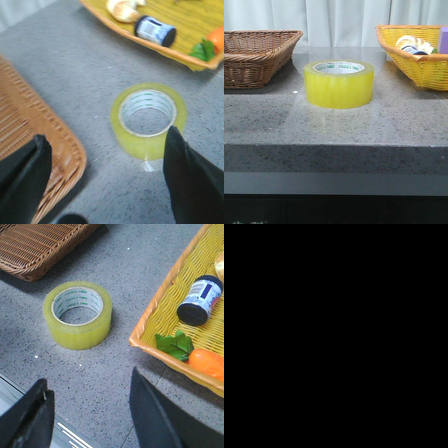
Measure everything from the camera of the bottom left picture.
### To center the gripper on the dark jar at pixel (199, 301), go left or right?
Right

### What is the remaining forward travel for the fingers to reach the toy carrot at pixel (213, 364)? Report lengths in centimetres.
16.4 centimetres

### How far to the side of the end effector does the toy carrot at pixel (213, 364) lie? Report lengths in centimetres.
Right 15.8 centimetres

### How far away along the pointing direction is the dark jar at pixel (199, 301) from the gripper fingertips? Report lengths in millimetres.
240 millimetres

